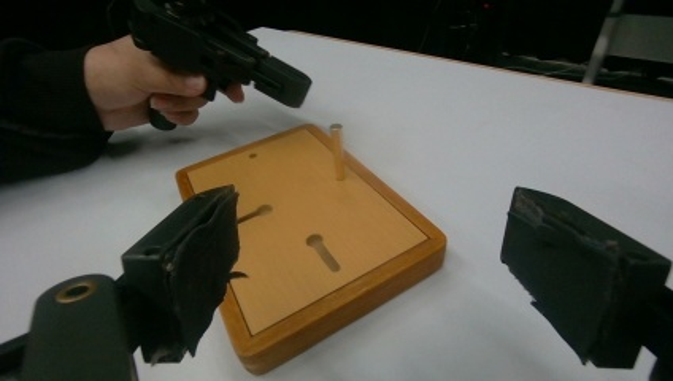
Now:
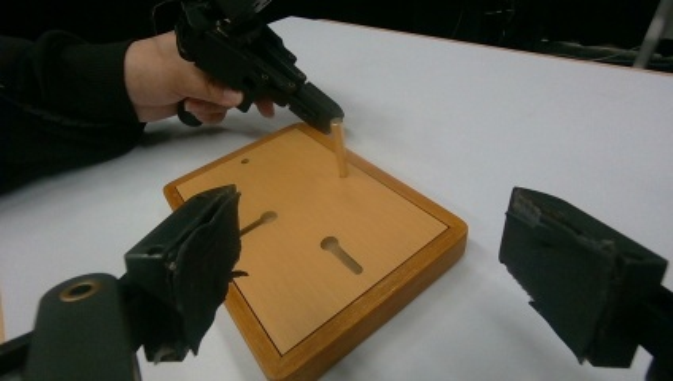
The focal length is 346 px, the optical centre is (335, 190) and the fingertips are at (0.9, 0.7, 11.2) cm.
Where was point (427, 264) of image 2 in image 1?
[400, 270]
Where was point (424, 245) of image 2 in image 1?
[401, 252]
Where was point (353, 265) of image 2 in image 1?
[332, 263]
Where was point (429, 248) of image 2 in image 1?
[405, 256]
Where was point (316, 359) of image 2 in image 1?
[284, 343]
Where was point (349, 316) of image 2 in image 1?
[319, 309]
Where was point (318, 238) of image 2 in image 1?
[304, 235]
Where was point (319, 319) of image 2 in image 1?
[292, 309]
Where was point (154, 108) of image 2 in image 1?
[120, 113]
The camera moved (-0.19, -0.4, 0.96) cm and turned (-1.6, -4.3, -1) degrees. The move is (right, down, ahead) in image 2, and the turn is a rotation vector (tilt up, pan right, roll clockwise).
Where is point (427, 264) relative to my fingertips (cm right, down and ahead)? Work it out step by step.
Same point in image 1: (400, 270)
Lens distortion: small
With the camera's turn undone = (400, 270) rotated by (1.6, 4.3, 1) degrees = (425, 263)
Parallax in x = 425 − 427 = -2 px, too small to triangulate
Estimated depth ≈ 16.6 cm
Right of the camera = (x − centre x) × depth ÷ focal length = (427 − 335) × 16.6 ÷ 346 = 4.4 cm
Down from the camera = (y − centre y) × depth ÷ focal length = (264 − 190) × 16.6 ÷ 346 = 3.6 cm
Offset = (right, down, depth) − fingertips = (4.4, 3.6, 16.6) − (0.9, 0.7, 11.2) = (3.5, 2.9, 5.4) cm
Between the fingers? no
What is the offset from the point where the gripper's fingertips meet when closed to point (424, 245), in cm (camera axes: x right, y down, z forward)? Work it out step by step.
Same point in image 1: (401, 252)
Lens distortion: small
With the camera's turn undone = (401, 252) rotated by (1.6, 4.3, 1) degrees = (427, 244)
Parallax in x = 427 − 424 = 3 px, too small to triangulate
Estimated depth ≈ 17.4 cm
Right of the camera = (x − centre x) × depth ÷ focal length = (424 − 335) × 17.4 ÷ 346 = 4.5 cm
Down from the camera = (y − centre y) × depth ÷ focal length = (245 − 190) × 17.4 ÷ 346 = 2.8 cm
Offset = (right, down, depth) − fingertips = (4.5, 2.8, 17.4) − (0.9, 0.7, 11.2) = (3.6, 2.1, 6.2) cm
Between the fingers? no
